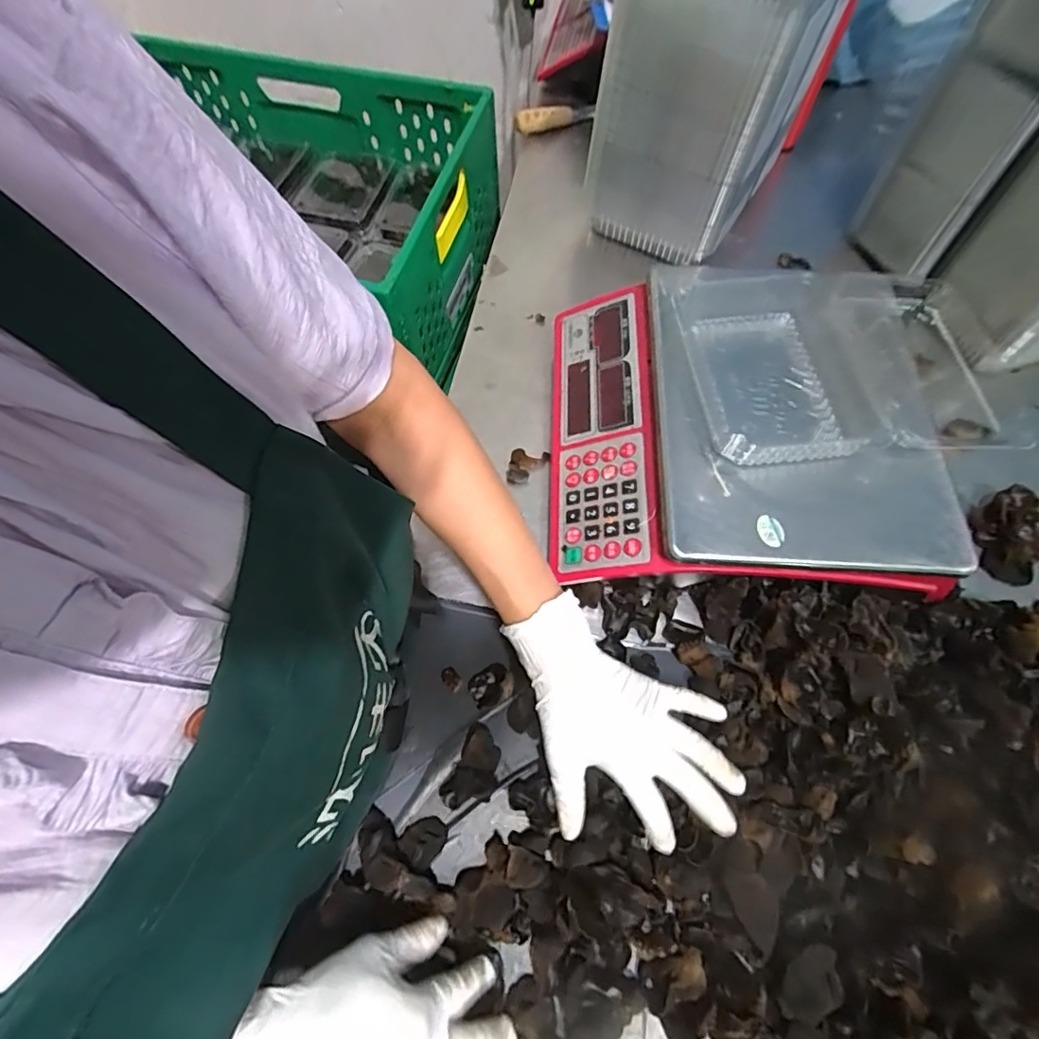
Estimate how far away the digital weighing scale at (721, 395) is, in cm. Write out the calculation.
Edge pixels: (549, 550), (976, 552)
Physical size ≈ 37.4 cm
Apparent size = √((976 − 549)² + (552 − 550)²) = 427 px
Focal length ≈ 540 px
Depth = focal length × physical size / apparent size = 540 × 37.4 / 427 = 47.3 cm
